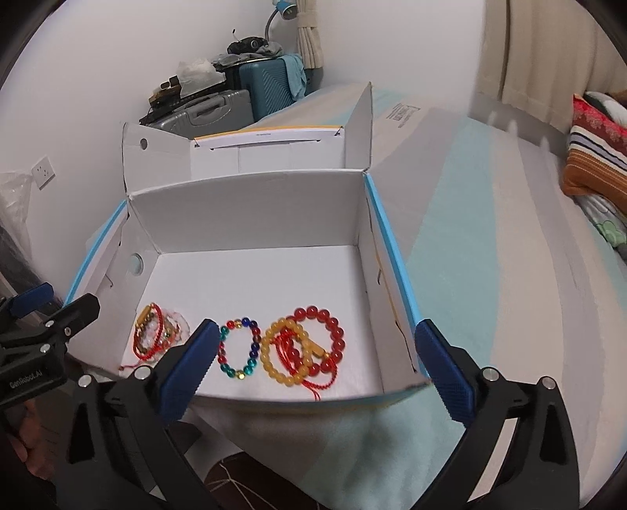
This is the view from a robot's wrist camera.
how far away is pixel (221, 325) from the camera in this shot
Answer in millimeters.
Somewhere near 263 millimeters.

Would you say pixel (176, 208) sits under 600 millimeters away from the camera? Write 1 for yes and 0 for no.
1

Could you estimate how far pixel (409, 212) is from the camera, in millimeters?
398 millimeters, roughly.

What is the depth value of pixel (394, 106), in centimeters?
Approximately 87.0 centimeters.

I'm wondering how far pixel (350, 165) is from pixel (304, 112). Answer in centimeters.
Somewhere around 58.8 centimeters.

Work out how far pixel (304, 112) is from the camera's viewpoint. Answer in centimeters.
Around 82.2 centimeters.

